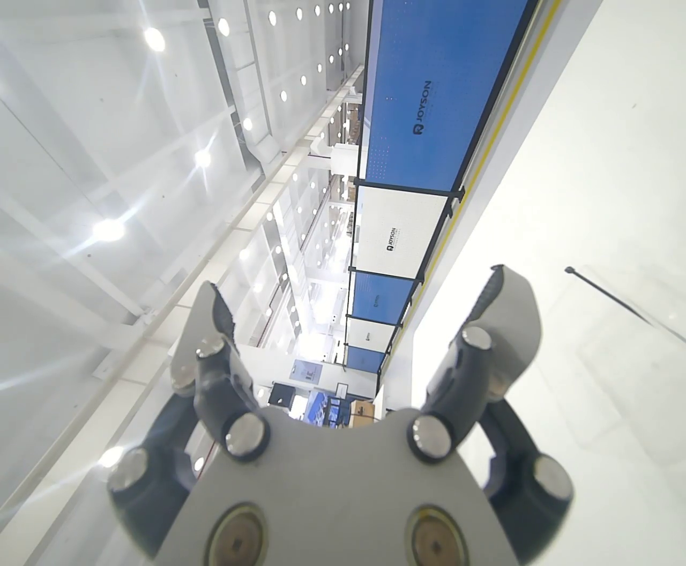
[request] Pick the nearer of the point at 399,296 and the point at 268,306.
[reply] The point at 399,296.
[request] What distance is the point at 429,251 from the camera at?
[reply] 2.96 meters.
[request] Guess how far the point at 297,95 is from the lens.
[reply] 4.80 meters.
